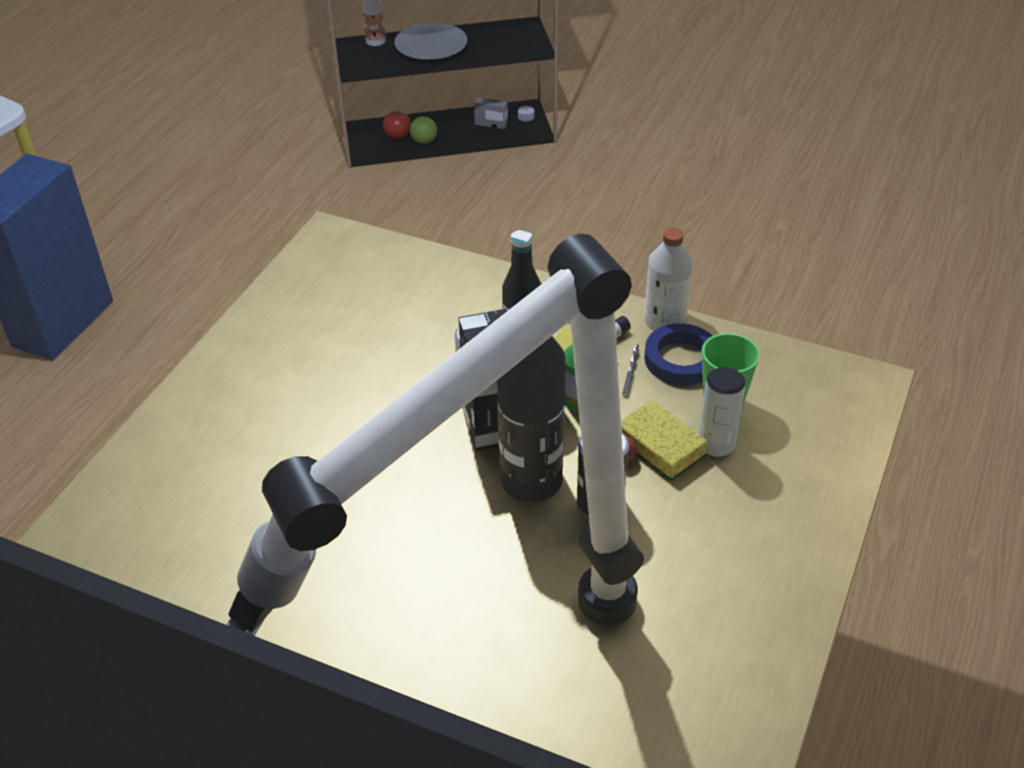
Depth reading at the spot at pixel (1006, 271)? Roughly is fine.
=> 3.0m
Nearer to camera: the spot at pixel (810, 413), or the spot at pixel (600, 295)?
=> the spot at pixel (600, 295)
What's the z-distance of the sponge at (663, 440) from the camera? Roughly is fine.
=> 1.7m
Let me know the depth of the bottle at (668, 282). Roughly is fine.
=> 1.9m
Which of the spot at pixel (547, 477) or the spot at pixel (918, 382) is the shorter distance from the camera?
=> the spot at pixel (547, 477)
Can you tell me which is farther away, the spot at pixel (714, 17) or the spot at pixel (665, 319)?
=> the spot at pixel (714, 17)
